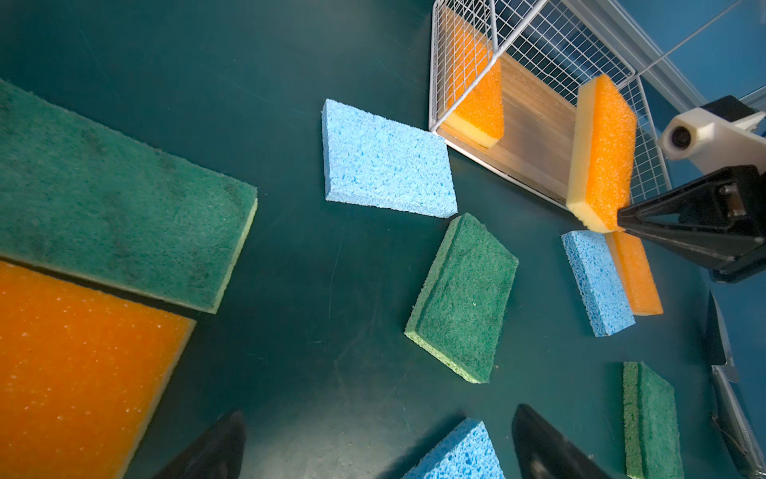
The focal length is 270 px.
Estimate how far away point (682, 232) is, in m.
0.210
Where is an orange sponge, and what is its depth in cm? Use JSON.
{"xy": [91, 350], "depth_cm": 11.1}
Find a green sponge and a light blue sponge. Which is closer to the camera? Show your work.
Green sponge: pixel (459, 311), depth ≈ 20.0 cm
Light blue sponge: pixel (461, 458), depth ≈ 17.7 cm
Comparison: 17.7 < 20.0
Answer: light blue sponge
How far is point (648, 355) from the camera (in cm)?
34.8
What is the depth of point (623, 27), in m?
0.398
